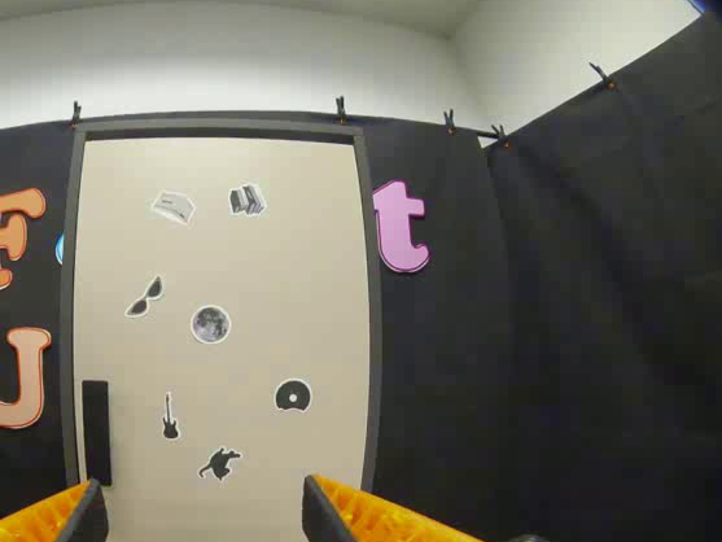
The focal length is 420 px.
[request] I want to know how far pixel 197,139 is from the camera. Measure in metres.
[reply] 0.470 metres.
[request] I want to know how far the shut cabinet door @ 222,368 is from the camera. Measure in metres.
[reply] 0.425 metres.
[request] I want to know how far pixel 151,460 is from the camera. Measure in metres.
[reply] 0.373 metres.
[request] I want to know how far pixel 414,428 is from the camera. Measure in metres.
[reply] 1.064 metres.
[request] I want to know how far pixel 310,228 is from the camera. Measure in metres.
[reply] 0.496 metres.
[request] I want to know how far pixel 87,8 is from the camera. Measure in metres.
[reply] 1.362 metres.
